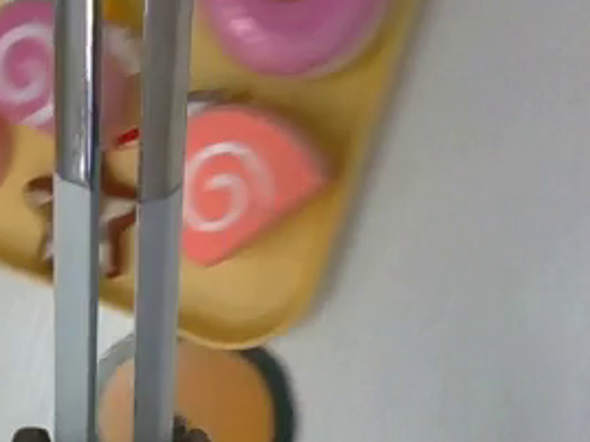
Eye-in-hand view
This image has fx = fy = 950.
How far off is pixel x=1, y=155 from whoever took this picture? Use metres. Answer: Somewhere near 0.379 m.
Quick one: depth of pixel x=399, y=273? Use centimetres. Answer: Close to 36.0 cm.
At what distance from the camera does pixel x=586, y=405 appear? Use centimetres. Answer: Estimated at 35.0 cm.
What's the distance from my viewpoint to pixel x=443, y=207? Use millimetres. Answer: About 356 mm from the camera.
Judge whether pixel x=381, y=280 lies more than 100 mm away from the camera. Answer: Yes
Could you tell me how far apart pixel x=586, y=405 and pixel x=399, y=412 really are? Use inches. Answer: roughly 2.5 in
